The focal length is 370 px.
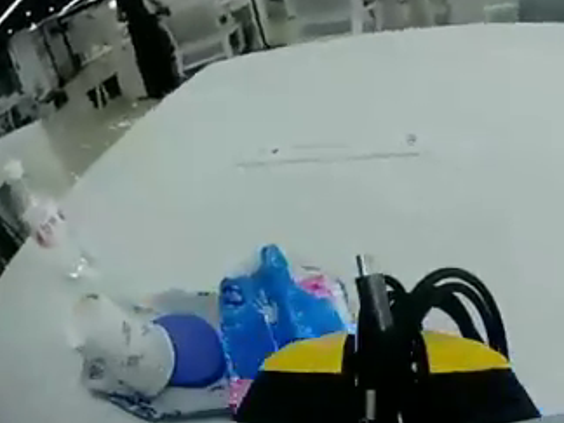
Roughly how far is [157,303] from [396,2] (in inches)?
99.15

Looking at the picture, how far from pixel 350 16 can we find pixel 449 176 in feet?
6.58

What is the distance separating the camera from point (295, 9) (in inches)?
83.82

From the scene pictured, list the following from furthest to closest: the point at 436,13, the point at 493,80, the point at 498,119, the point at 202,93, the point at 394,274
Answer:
1. the point at 436,13
2. the point at 202,93
3. the point at 493,80
4. the point at 498,119
5. the point at 394,274

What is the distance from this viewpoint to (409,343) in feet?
0.35

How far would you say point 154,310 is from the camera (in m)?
0.35

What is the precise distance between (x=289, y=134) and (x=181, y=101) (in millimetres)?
464

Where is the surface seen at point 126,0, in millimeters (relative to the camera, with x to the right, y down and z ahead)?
(-1651, -1912, 2927)

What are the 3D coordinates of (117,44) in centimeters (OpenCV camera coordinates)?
(-225.9, -201.3, 408.5)

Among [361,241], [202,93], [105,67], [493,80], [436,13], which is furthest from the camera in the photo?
[105,67]

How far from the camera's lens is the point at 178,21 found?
103.33 inches

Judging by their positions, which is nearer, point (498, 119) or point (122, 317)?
point (122, 317)

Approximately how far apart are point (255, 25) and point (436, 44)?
3.06 metres

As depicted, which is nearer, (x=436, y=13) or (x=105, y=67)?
(x=436, y=13)

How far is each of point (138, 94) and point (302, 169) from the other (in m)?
4.41

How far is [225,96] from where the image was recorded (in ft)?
2.69

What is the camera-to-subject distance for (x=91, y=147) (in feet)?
11.19

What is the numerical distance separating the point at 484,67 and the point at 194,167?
1.774ft

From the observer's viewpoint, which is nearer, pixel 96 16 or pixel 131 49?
pixel 131 49

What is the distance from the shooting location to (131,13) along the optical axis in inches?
118.20

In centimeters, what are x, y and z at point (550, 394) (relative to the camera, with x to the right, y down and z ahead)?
(16.7, 13.1, 17.6)

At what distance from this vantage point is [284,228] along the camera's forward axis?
0.40 m

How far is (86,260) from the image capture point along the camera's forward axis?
0.49 metres
